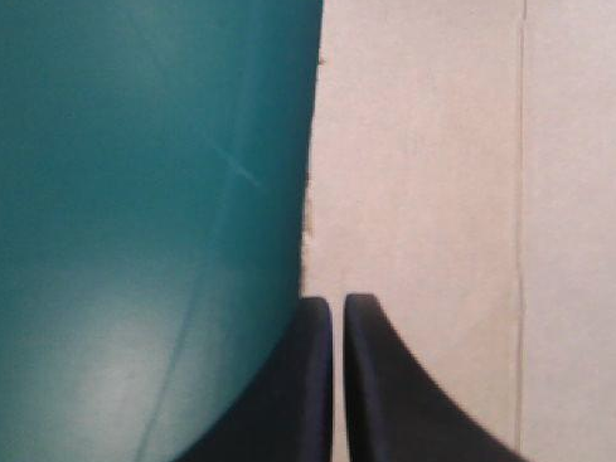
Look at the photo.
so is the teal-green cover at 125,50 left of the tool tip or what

yes

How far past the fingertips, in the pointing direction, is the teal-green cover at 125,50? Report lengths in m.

roughly 0.225 meters

